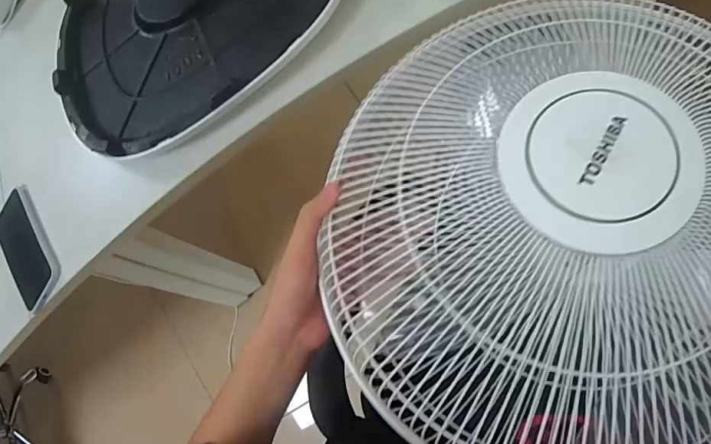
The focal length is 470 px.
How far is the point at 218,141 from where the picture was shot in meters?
0.44

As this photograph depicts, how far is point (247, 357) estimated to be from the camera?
36.3cm

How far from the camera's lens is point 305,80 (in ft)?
1.44

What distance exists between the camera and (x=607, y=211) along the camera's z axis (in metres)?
0.24

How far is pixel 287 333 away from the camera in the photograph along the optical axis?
0.36 m

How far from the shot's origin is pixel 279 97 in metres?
0.44

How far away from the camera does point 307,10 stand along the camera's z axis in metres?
0.42

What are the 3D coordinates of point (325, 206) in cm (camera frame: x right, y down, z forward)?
(-2.3, -1.1, 35.2)

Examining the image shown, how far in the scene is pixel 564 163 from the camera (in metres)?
0.27

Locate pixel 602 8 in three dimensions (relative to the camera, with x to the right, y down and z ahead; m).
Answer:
(0.199, -0.183, 0.325)

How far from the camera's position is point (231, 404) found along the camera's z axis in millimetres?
364
